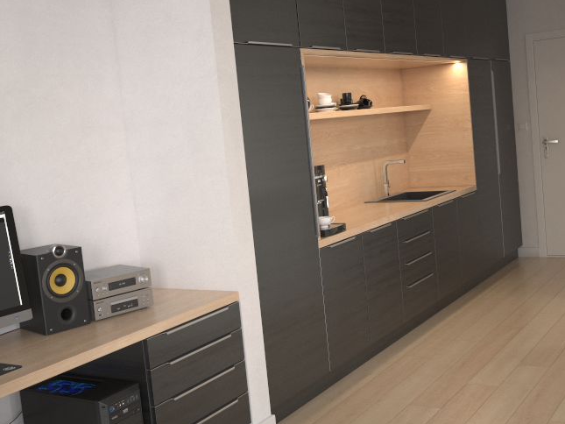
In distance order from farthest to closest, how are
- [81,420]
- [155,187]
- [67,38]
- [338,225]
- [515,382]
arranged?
[338,225] → [515,382] → [155,187] → [67,38] → [81,420]

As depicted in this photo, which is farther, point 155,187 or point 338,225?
point 338,225

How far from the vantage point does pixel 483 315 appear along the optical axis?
5.55 meters

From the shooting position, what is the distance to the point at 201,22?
11.6ft

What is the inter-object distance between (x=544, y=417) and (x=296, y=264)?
1.43m

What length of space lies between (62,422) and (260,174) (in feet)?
4.70

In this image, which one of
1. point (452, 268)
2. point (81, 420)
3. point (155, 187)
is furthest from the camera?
point (452, 268)

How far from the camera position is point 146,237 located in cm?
391

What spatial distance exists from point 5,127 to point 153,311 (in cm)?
99

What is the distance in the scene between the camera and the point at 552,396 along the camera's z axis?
392cm

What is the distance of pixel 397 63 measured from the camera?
578 cm

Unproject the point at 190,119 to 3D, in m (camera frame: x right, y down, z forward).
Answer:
(-0.43, -0.43, 3.65)

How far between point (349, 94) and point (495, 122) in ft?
6.61

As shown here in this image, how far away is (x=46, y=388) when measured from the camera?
3229mm

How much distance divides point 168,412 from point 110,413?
0.29 metres

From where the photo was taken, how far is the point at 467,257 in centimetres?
619

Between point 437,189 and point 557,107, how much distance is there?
170 cm

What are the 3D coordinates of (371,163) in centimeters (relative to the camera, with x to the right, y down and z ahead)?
(71, -38, 611)

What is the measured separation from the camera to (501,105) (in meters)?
7.03

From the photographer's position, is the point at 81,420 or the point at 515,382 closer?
the point at 81,420

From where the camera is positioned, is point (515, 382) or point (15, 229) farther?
point (515, 382)

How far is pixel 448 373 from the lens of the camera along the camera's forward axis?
442cm

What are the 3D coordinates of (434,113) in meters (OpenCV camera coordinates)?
(1.29, -0.83, 6.50)
